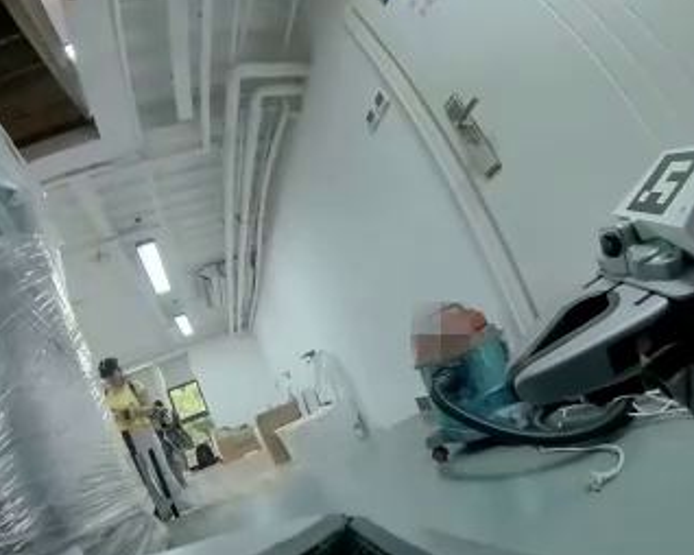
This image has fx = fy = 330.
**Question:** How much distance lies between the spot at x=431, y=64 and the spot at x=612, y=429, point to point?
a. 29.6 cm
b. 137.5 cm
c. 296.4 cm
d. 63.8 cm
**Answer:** b

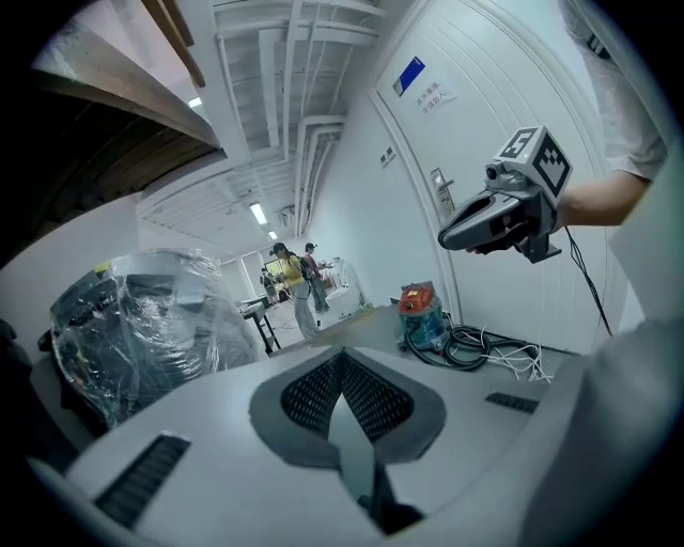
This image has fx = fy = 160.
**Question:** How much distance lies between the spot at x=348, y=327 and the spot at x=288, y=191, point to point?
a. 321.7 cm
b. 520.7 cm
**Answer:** a

